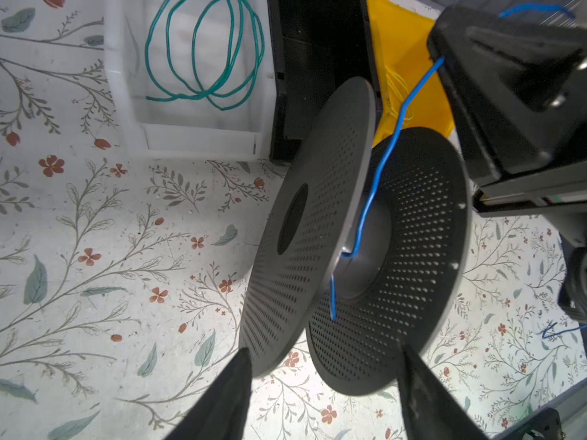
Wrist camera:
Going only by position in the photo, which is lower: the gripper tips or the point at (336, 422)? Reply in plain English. The point at (336, 422) is lower in the photo.
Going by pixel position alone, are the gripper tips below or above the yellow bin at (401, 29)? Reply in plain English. The gripper tips appear below the yellow bin at (401, 29) in the 2D image.
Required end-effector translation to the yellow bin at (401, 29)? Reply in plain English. For the tool tip to get to the yellow bin at (401, 29), move it 11.0 cm to the right, 15.4 cm up and 34.7 cm forward.
